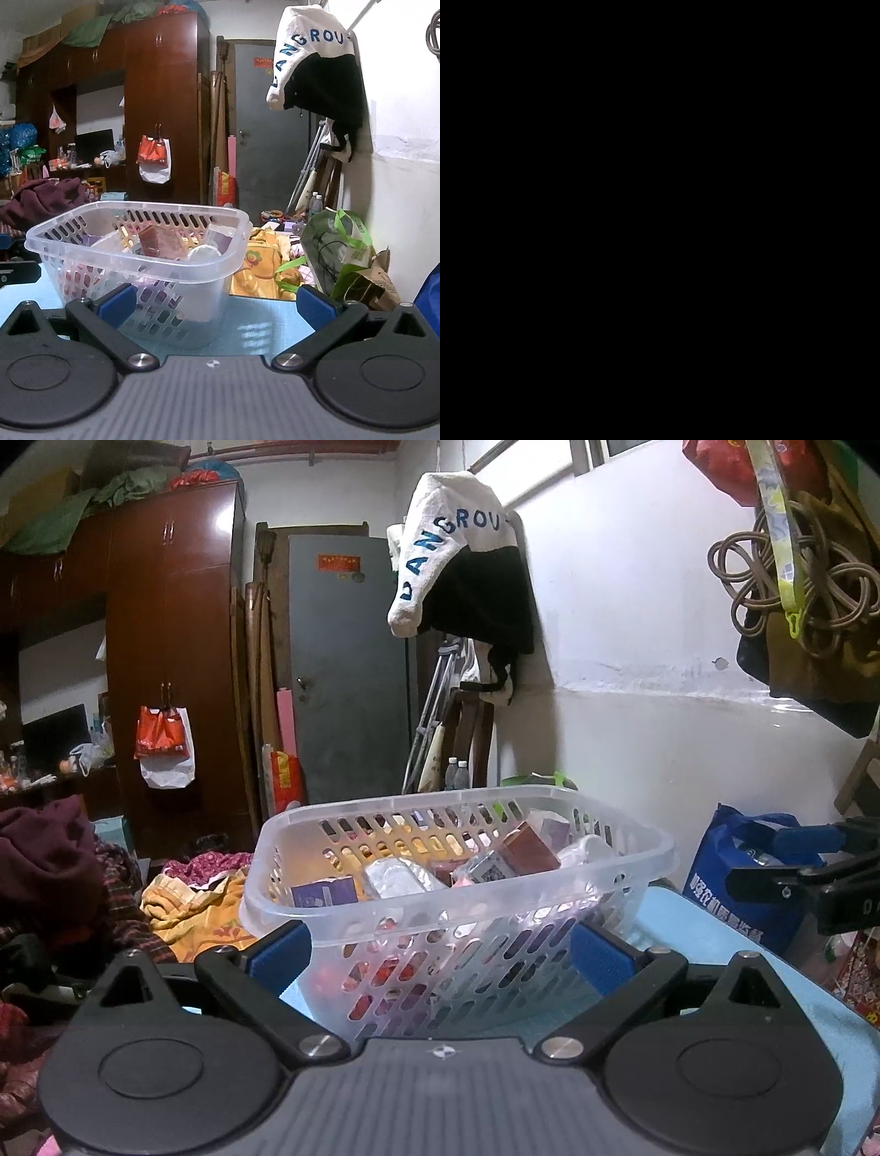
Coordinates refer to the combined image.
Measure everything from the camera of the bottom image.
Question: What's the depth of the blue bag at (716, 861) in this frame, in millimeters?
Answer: Estimated at 596 millimetres.

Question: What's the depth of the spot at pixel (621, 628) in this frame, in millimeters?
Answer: Estimated at 857 millimetres.

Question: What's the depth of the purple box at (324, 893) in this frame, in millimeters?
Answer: Estimated at 288 millimetres.

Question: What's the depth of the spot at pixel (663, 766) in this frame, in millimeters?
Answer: Estimated at 829 millimetres.

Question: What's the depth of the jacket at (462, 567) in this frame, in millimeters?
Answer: Estimated at 1027 millimetres.

